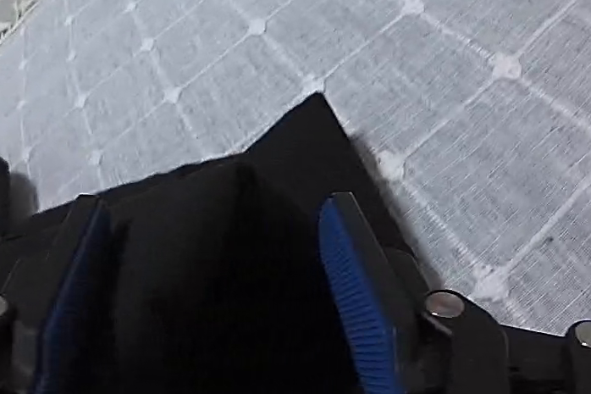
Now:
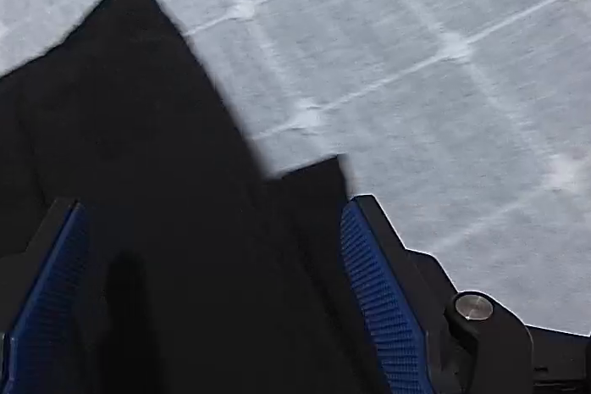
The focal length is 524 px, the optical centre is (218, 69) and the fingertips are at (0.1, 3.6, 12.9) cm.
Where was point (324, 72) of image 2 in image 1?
[320, 52]
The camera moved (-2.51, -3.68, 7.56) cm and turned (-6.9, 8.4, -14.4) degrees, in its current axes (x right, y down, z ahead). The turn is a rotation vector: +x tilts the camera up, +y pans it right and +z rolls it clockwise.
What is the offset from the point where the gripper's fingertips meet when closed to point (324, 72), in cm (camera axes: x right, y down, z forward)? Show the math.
In image 1: (320, 52)
Lens distortion: small
Without the rotation = (320, 52) rotated by (6.9, -8.4, 14.4) degrees = (252, 6)
Disparity in x = 252 - 324 = -72 px
Pixels from centre = 252 - 218 = 34 px
Depth = (focal length * move right - pixels from centre * move ahead) / disparity = (524 * (-2.51) - 34 * 7.56) / (-72) = (-1315.24 - 257.04) / (-72) = -1572.28 / (-72) = 21.8 cm
Right of the camera = (x - centre x) * depth / focal length = (324 - 218) * 21.8 / 524 = 4.4 cm
Down from the camera = (y - centre y) * depth / focal length = (72 - 69) * 21.8 / 524 = 0.1 cm
Offset = (right, down, depth) - fingertips = (4.4, 0.1, 21.8) - (0.1, 3.6, 12.9) = (4.3, -3.5, 8.9) cm
Between the fingers? no
